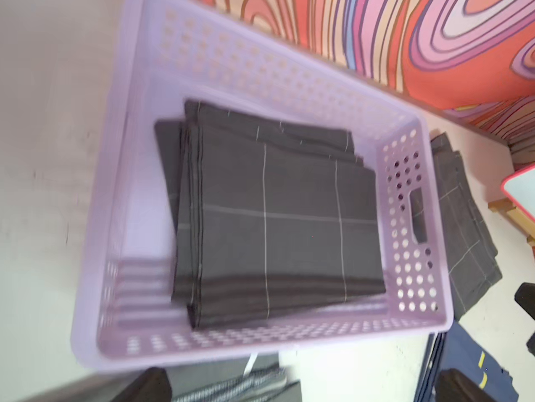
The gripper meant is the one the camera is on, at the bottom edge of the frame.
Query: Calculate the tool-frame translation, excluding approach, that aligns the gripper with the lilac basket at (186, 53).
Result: It's 0.106 m left and 0.103 m up.
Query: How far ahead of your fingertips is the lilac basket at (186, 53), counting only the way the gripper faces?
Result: 0.241 m along the approach axis.
